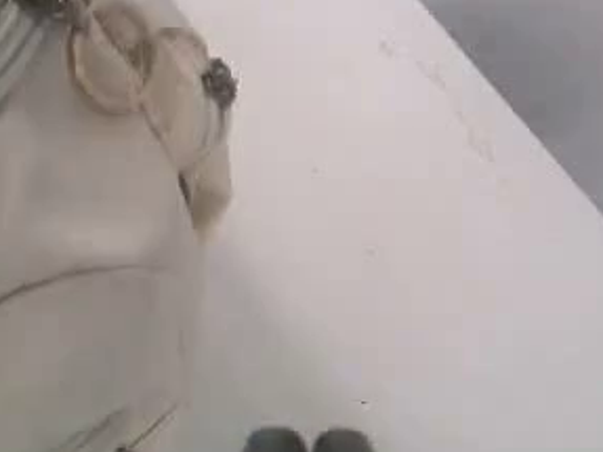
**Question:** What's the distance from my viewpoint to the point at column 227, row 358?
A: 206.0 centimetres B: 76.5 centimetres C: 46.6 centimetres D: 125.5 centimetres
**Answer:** C

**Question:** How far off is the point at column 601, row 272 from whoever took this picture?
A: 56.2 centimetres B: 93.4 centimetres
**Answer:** A

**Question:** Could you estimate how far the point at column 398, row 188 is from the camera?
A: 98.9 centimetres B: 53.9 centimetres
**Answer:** B

